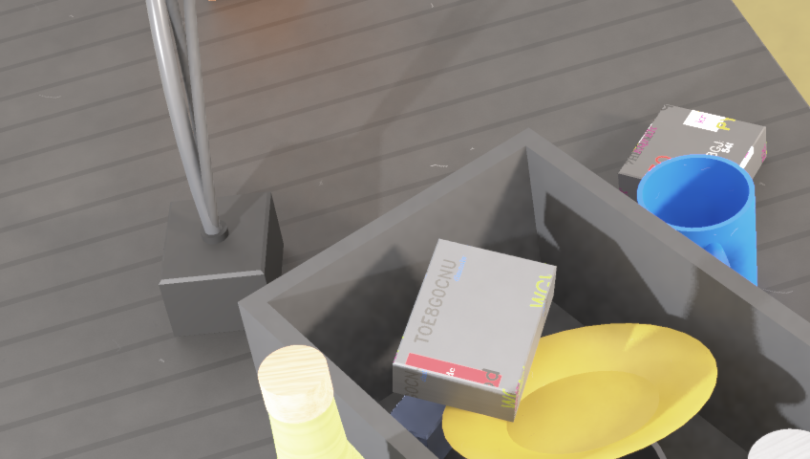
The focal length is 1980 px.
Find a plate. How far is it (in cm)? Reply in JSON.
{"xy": [594, 396], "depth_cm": 102.2}
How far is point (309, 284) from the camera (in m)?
1.058
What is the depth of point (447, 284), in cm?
104.2
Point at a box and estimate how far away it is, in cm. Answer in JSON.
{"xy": [474, 330], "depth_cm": 102.3}
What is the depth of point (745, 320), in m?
1.007
